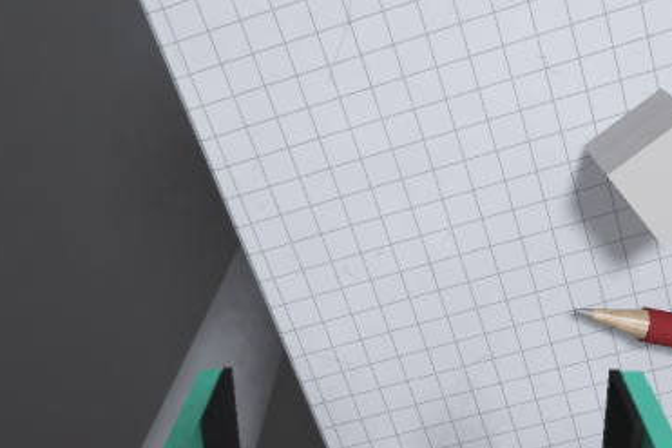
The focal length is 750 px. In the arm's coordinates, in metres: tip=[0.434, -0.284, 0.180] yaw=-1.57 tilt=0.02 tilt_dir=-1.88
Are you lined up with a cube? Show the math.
Cube: at (667, 165)
Going straight down, the gripper lands at: (411, 210)
Offset right in the picture ~ 0.075 m
Offset up in the picture ~ 0.025 m
Picture right, in the arm's axes = (cos(yaw), sin(yaw)) = (cos(-1.57), sin(-1.57)) = (0.001, -1.000)
Picture up, in the arm's axes = (-sin(yaw), cos(yaw)) = (1.000, 0.001)
Move = offset right * picture right + offset up * picture up = 0.075 * (0.001, -1.000) + 0.025 * (1.000, 0.001) = (0.025, -0.075) m
Target = tip + move = (0.434, -0.284) + (0.025, -0.075) = (0.459, -0.359) m
Distance to move = sqrt(0.025**2 + (-0.075)**2) = 0.079 m
Lined up (within 0.02 m)? 0.079 >= 0.02, so no
